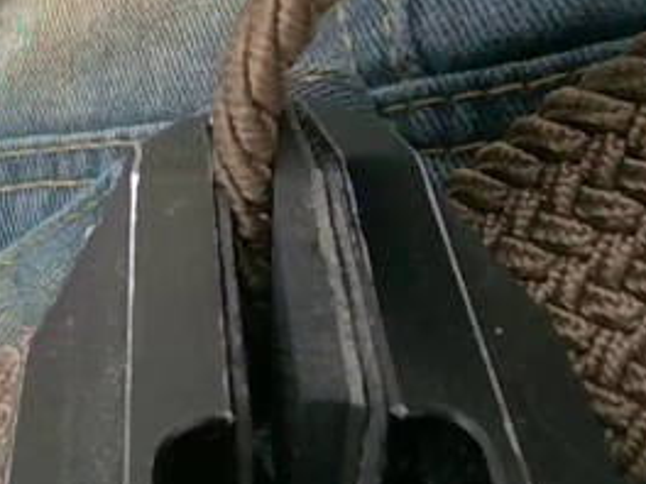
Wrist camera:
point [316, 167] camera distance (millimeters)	79
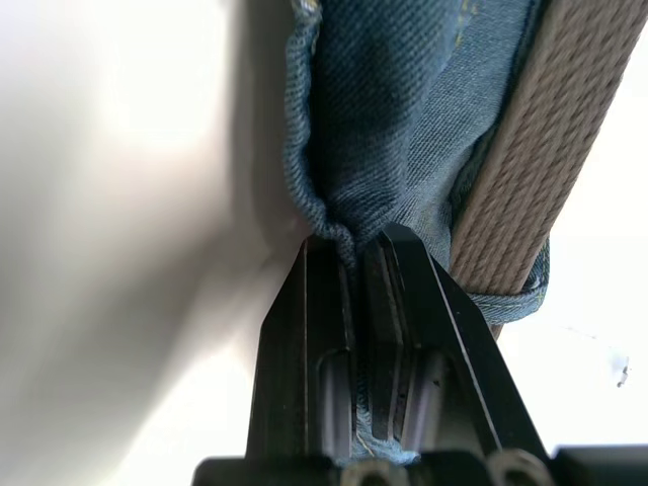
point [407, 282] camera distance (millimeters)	66
